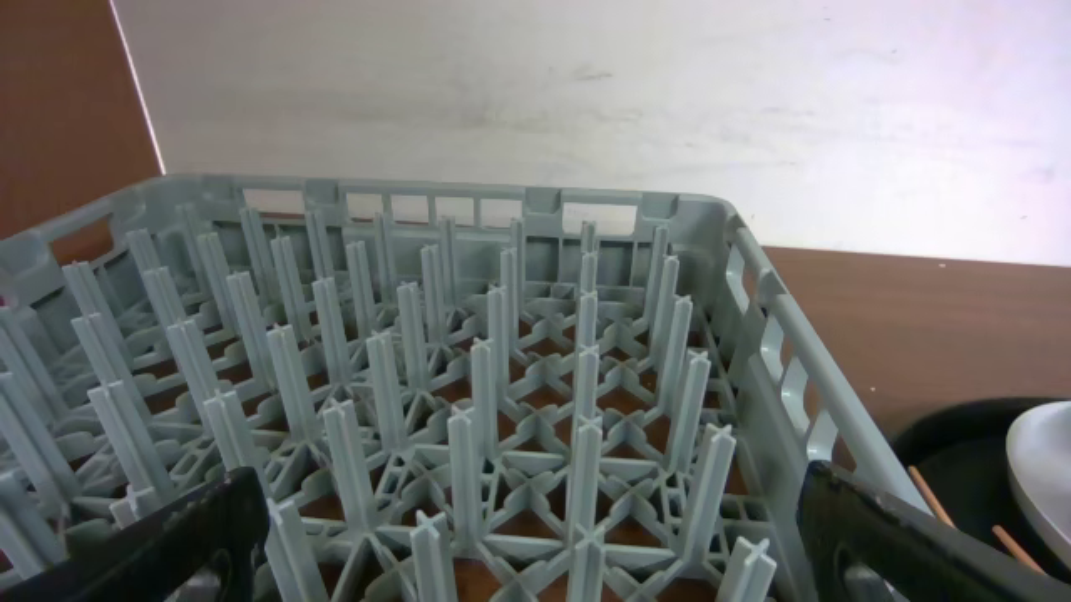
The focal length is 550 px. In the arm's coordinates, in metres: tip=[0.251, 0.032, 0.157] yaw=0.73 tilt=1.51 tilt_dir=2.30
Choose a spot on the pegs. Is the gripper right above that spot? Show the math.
Pegs: pixel (583, 485)
Where the gripper would land: below the image
Error right in the image ≈ 0.024 m
Error up in the image ≈ 0.099 m
Image right, in the arm's axes = (cos(yaw), sin(yaw)) = (cos(0.73), sin(0.73)) = (0.745, 0.667)
Image up, in the arm's axes = (-sin(yaw), cos(yaw)) = (-0.667, 0.745)
Move = error right × image right + error up × image up = 0.024 × (0.745, 0.667) + 0.099 × (-0.667, 0.745) = (-0.048, 0.090) m
New position = tip + move = (0.251, 0.032) + (-0.048, 0.090) = (0.203, 0.122) m
Length of the move = √((-0.048)² + 0.090²) = 0.102 m
Lined up (within 0.02 m)? 0.102 ≥ 0.02, so no
